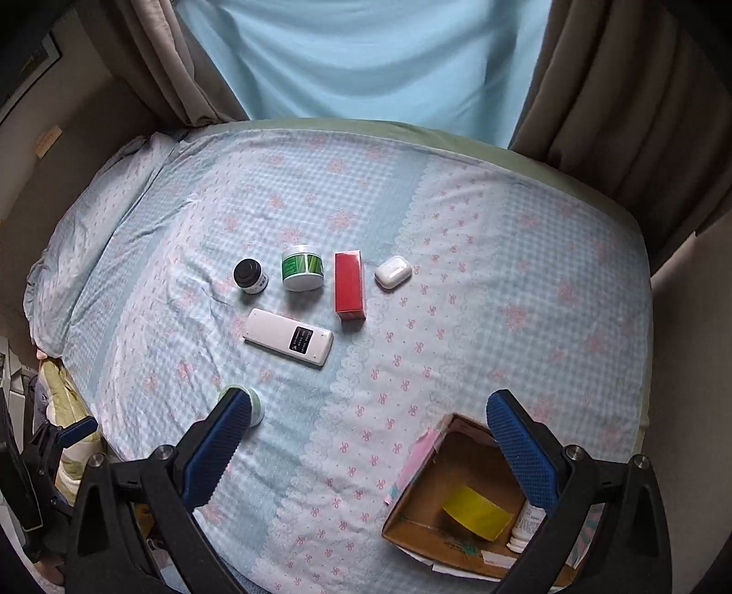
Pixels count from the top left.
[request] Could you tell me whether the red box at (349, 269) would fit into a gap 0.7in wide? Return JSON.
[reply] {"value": false}
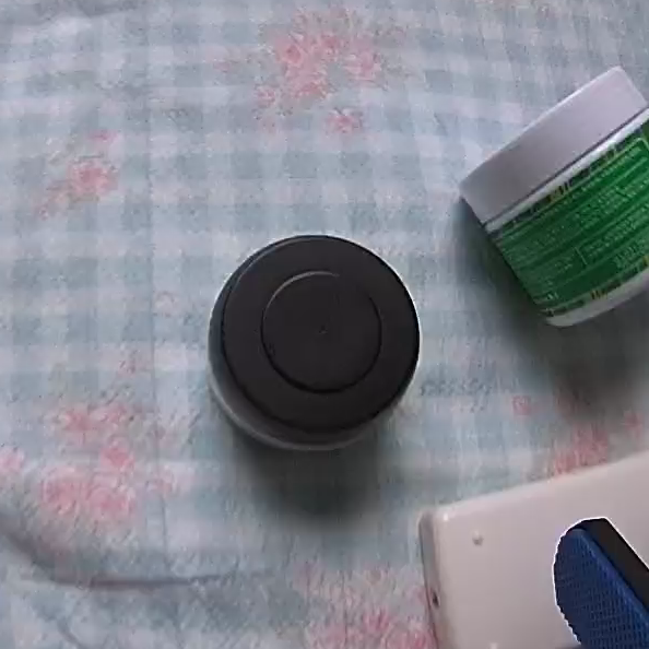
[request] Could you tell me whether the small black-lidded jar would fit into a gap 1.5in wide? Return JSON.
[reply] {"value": false}
